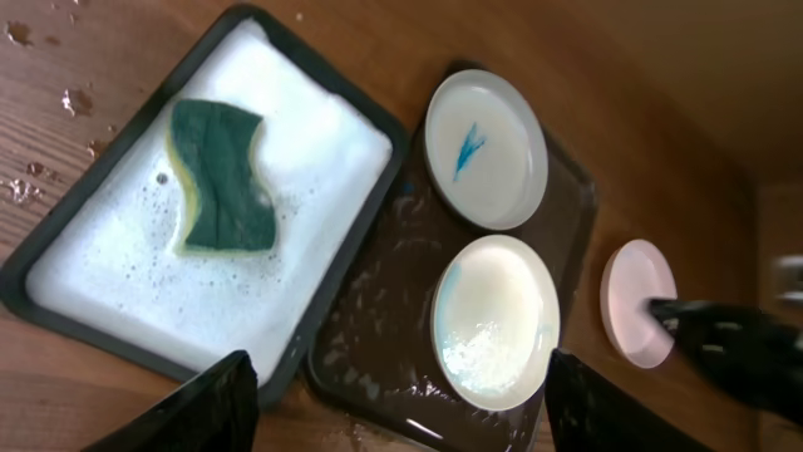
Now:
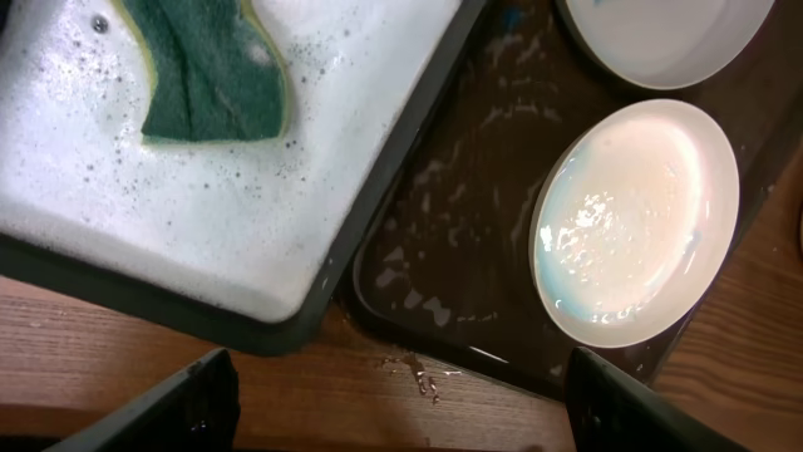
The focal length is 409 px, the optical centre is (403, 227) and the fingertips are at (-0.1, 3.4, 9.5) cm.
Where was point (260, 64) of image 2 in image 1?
[264, 205]
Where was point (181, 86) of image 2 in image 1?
[215, 215]
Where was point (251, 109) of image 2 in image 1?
[256, 232]
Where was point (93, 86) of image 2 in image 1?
[148, 214]
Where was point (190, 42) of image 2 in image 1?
[223, 191]
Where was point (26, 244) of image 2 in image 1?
[73, 321]
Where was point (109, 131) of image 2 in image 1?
[152, 243]
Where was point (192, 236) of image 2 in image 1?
[196, 320]
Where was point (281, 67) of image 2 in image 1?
[274, 208]
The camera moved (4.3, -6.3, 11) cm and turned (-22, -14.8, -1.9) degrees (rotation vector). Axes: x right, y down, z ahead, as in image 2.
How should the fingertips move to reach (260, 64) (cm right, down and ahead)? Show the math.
Match in image 1: (264, 205)
Lens distortion: small
Without the rotation = (264, 205) rotated by (22, 14.8, 1.9) degrees = (371, 38)
Disparity in x = 371 − 260 = 111 px
Pixels from centre = 371 − 403 = -32 px
Depth = (focal length × move right − pixels from centre × move ahead) ÷ disparity = (409 × 4.3 − (-32) × 11) ÷ 111 = (1758.7 − (-352)) ÷ 111 = 2110.7 ÷ 111 = 19.0 cm
Right of the camera = (x − centre x) × depth ÷ focal length = (260 − 403) × 19.0 ÷ 409 = -6.6 cm
Down from the camera = (y − centre y) × depth ÷ focal length = (64 − 227) × 19.0 ÷ 409 = -7.6 cm
Offset = (right, down, depth) − fingertips = (-6.6, -7.6, 19.0) − (-0.1, 3.4, 9.5) = (-6.5, -11.0, 9.5) cm
Between the fingers? no
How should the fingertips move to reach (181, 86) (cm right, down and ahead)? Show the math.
Match in image 1: (215, 215)
Lens distortion: small
Without the rotation = (215, 215) rotated by (22, 14.8, 1.9) degrees = (325, 50)
Disparity in x = 325 − 181 = 144 px
Pixels from centre = 325 − 403 = -78 px
Depth = (focal length × move right − pixels from centre × move ahead) ÷ disparity = (409 × 4.3 − (-78) × 11) ÷ 144 = (1758.7 − (-858)) ÷ 144 = 2616.7 ÷ 144 = 18.2 cm
Right of the camera ≈ -10.0 cm
Down from the camera ≈ -6.4 cm
Offset = (right, down, depth) − fingertips = (-10.0, -6.4, 18.2) − (-0.1, 3.4, 9.5) = (-9.9, -9.8, 8.7) cm
Between the fingers? no
